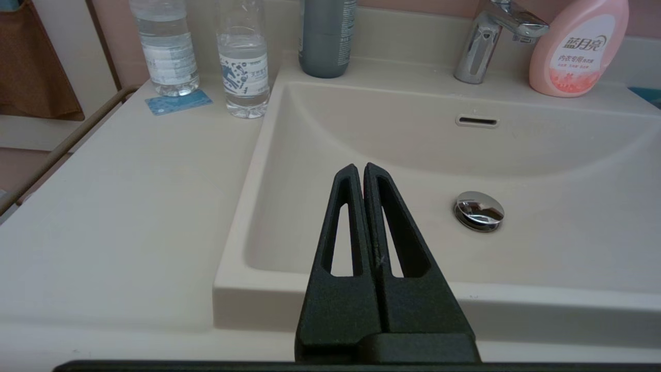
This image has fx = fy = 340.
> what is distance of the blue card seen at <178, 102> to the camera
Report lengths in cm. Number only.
48.7
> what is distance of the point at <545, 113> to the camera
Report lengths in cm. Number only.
48.9
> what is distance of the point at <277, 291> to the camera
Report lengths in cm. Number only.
21.7
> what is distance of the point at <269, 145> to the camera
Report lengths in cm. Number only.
32.8
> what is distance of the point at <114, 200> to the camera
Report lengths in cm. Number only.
33.9
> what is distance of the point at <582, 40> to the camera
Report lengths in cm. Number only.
45.4
